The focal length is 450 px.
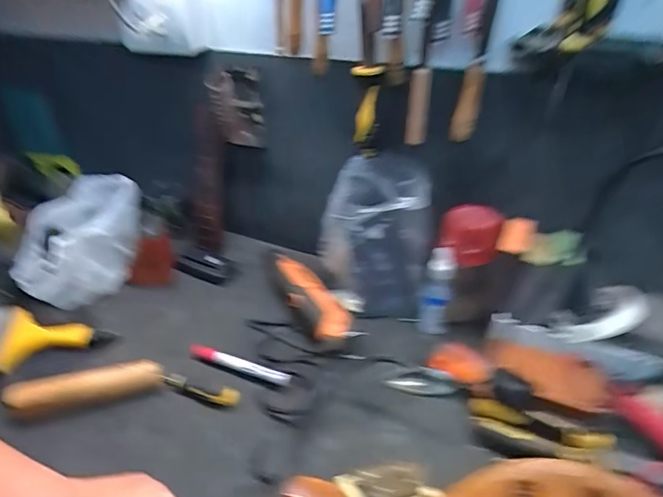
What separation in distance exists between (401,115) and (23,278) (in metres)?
0.589

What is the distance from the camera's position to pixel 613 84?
474 mm

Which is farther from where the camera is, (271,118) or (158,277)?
(158,277)

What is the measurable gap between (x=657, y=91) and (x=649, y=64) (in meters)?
0.036

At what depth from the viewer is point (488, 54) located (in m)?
0.495

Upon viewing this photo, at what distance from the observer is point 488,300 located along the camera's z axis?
2.031 ft

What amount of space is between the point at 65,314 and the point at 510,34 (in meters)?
0.704

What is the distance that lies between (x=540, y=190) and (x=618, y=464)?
315mm

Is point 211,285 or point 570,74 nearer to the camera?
point 570,74

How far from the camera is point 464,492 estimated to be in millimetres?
427

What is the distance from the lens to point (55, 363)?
0.569 meters

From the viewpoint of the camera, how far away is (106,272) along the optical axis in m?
0.690

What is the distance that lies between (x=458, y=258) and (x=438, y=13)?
0.282 metres

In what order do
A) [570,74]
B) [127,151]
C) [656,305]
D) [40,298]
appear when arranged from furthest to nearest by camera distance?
[127,151] > [40,298] > [656,305] > [570,74]

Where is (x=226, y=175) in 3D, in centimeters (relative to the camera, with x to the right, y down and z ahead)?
(-18.1, -12.6, 75.0)

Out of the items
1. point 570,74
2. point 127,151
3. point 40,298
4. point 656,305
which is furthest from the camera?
point 127,151

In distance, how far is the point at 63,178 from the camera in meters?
0.909

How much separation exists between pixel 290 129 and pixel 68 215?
0.385 metres

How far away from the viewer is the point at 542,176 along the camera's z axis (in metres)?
0.577

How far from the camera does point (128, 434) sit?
496mm

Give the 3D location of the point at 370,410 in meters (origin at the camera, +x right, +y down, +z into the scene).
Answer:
(0.045, 0.194, 0.539)

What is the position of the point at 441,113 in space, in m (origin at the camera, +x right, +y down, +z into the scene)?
(0.130, -0.160, 0.543)

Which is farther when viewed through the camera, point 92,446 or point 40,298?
point 40,298
